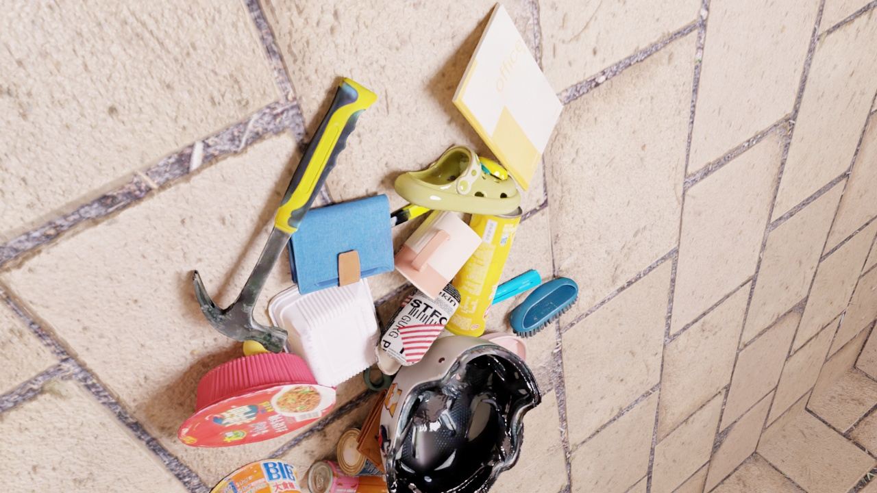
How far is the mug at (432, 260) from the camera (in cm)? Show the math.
Edges: (462, 219), (408, 281)
Real size parallel to the image plane ~ 11.0 cm
Size in pixels = sqrt((462 - 408)**2 + (281 - 219)**2) = 82 px
Focal length ~ 630 px
Distance = focal length * real size / size in pixels = 630 * 11.0 / 82 = 84.5 cm
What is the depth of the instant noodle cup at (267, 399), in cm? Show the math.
Edges: (179, 428), (336, 396)
Real size parallel to the image plane ~ 20.2 cm
Size in pixels = sqrt((336 - 179)**2 + (428 - 396)**2) = 160 px
Distance = focal length * real size / size in pixels = 630 * 20.2 / 160 = 79.5 cm
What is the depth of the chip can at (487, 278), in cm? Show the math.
Edges: (496, 215), (458, 335)
Real size parallel to the image plane ~ 18.7 cm
Size in pixels = sqrt((496 - 458)**2 + (335 - 215)**2) = 126 px
Distance = focal length * real size / size in pixels = 630 * 18.7 / 126 = 93.5 cm
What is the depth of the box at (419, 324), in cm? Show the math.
Edges: (450, 283), (384, 374)
Real size parallel to the image plane ~ 16.0 cm
Size in pixels = sqrt((450 - 384)**2 + (374 - 283)**2) = 112 px
Distance = focal length * real size / size in pixels = 630 * 16.0 / 112 = 90.0 cm
